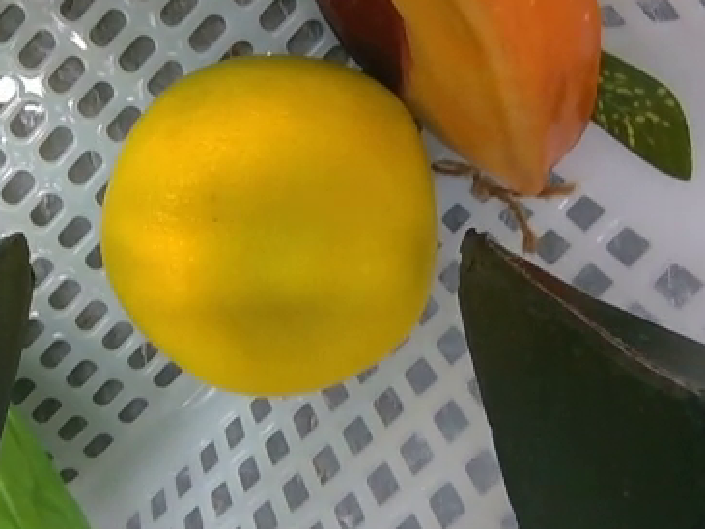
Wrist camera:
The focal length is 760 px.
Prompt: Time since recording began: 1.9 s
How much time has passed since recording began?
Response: 1.9 s

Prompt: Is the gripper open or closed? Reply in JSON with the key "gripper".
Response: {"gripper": "open"}

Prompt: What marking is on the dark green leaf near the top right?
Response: The leaf has small pale yellow-green speckles on it.

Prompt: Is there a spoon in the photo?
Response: No, there isn't.

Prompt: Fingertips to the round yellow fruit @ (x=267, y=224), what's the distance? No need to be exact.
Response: Distance is 1cm.

